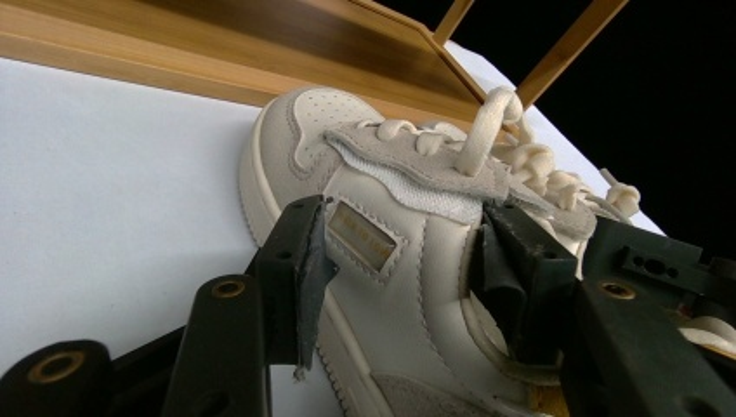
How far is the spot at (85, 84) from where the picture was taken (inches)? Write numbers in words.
Six inches.
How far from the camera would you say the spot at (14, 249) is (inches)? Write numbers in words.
Four inches.
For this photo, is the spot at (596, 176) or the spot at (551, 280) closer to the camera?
The spot at (551, 280).
